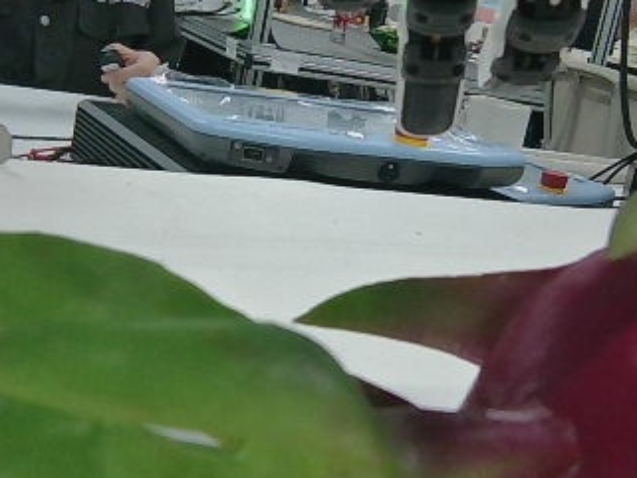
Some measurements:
- distance from the spot at (x=60, y=282) to the spot at (x=98, y=80)? Use cm. Return JSON.
- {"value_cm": 137.7}
- Would you say the spot at (x=562, y=457) sits under 30 cm away from the camera? Return JSON.
- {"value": true}
- The spot at (x=207, y=330) is how far from the camera? Use cm. Return JSON.
- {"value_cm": 12.2}
- what's the real distance the spot at (x=207, y=330) to the spot at (x=46, y=16)
Use cm. Return JSON.
- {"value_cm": 140.1}
- Depth estimate for the spot at (x=98, y=80), please. Use cm. Return JSON.
- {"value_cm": 146.2}
- Is the spot at (x=60, y=282) at less than 11 cm from the camera? Return JSON.
- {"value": false}
- How far is the spot at (x=118, y=175) from where the picture was taken? Use cm. Return JSON.
- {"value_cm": 52.2}
